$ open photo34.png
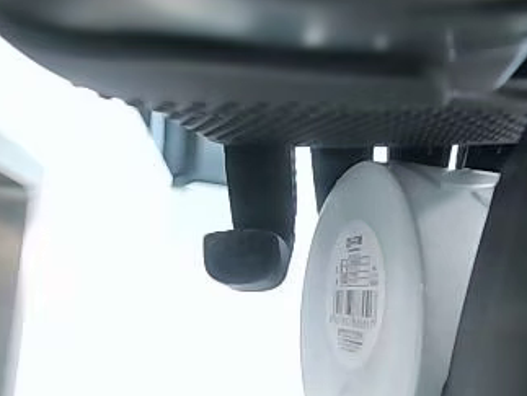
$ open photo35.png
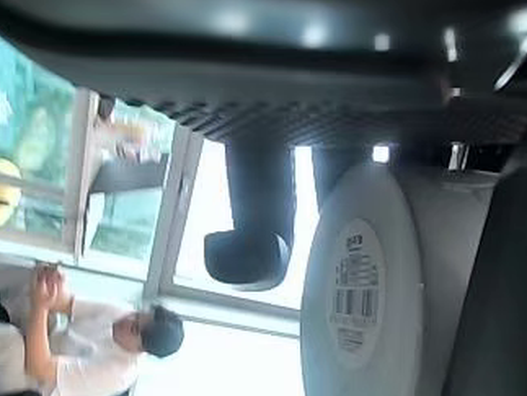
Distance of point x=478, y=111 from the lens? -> 65 millimeters
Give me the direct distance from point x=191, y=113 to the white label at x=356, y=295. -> 42 millimeters
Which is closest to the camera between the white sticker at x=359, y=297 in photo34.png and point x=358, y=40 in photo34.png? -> point x=358, y=40 in photo34.png
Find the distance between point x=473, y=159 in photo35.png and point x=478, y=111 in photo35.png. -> 44 millimeters
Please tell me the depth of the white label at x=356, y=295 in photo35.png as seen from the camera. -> 89 millimeters
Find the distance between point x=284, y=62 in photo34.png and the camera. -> 55 millimeters
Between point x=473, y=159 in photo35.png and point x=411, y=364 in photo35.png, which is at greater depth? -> point x=473, y=159 in photo35.png
